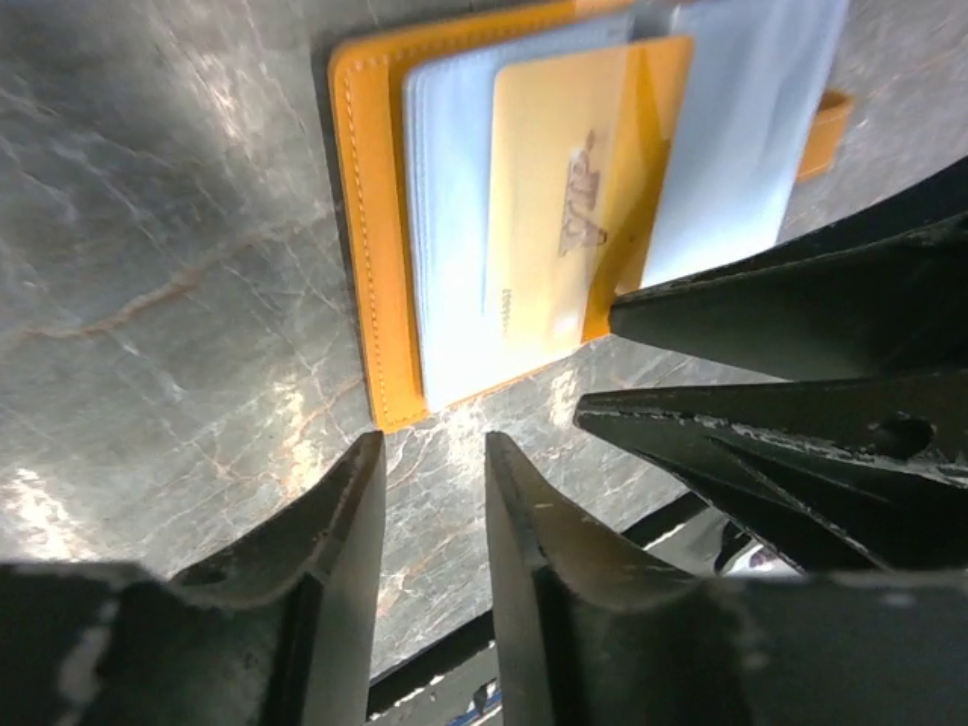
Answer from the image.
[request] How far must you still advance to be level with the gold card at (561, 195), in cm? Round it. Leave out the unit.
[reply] 5
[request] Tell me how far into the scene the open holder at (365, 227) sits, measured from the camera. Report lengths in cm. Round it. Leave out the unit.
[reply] 14
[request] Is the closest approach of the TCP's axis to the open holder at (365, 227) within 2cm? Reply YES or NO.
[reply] NO
